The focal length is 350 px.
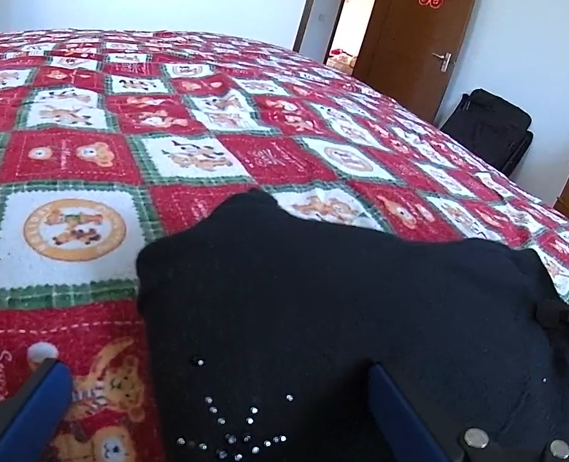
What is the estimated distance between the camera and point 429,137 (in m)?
0.703

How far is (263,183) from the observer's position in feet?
0.858

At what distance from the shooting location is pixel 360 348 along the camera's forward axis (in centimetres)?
10.8

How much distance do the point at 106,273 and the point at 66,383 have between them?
0.190 feet

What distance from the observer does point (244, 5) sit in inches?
80.78

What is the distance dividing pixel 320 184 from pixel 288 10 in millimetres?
2479

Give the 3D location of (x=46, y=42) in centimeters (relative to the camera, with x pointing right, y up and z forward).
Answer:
(-53.0, 47.1, 60.5)

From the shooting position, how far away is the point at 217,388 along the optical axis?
91 mm

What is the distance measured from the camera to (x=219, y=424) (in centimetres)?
8.5

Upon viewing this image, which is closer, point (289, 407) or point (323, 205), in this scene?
point (289, 407)

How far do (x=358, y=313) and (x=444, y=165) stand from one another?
1.681 ft

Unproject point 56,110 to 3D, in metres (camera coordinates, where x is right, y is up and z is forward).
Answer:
(-0.208, 0.121, 0.267)

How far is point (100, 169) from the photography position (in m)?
0.202

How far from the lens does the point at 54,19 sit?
1495 mm

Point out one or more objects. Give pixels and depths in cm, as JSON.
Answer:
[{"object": "black bag", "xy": [492, 128], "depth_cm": 197.1}, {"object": "brown door", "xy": [417, 13], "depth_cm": 228.3}, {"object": "black pants", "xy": [342, 342], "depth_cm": 10.8}]

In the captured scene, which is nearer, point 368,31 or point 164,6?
point 164,6

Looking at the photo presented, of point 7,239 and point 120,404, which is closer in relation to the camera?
point 120,404

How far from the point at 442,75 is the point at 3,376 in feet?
9.200
